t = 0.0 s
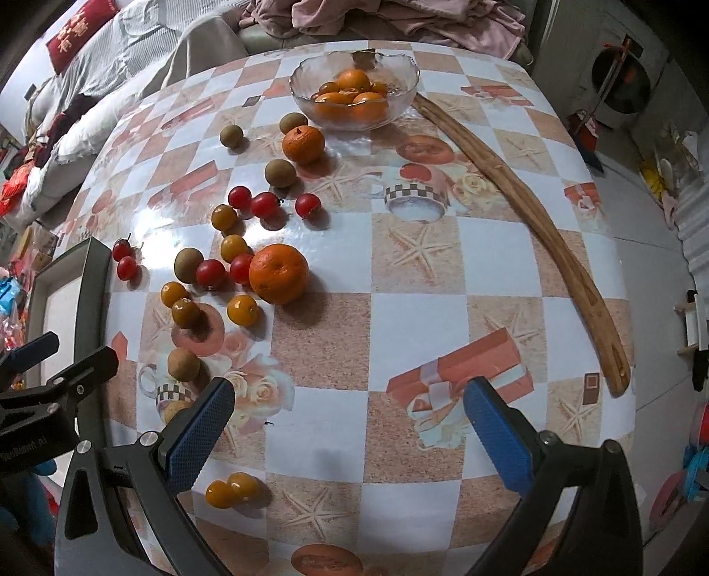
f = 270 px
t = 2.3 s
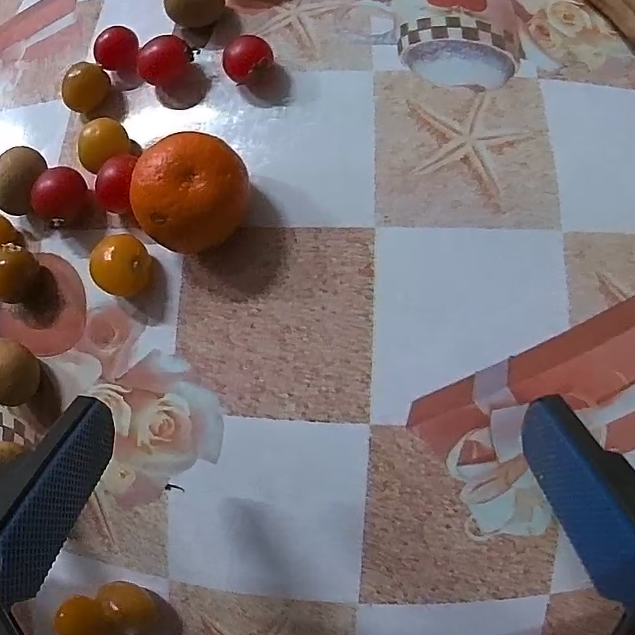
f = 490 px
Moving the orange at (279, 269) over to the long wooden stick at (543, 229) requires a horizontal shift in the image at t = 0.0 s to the right.
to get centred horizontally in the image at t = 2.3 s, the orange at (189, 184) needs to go right.
